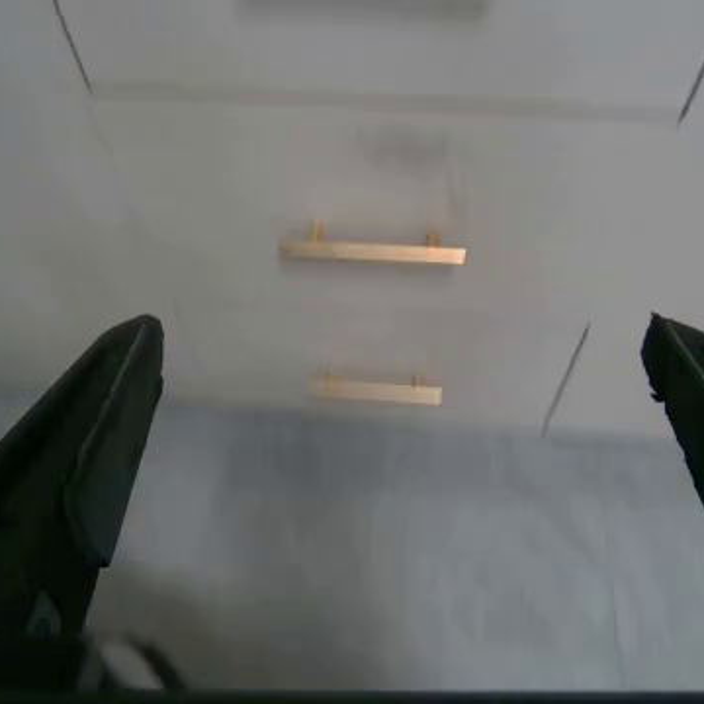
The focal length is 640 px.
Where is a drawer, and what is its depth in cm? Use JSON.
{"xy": [548, 55], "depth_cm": 37.1}
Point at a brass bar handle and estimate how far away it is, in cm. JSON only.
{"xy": [384, 253], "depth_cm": 49.6}
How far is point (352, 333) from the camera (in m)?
0.609
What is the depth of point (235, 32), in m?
0.385
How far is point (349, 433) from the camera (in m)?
0.858
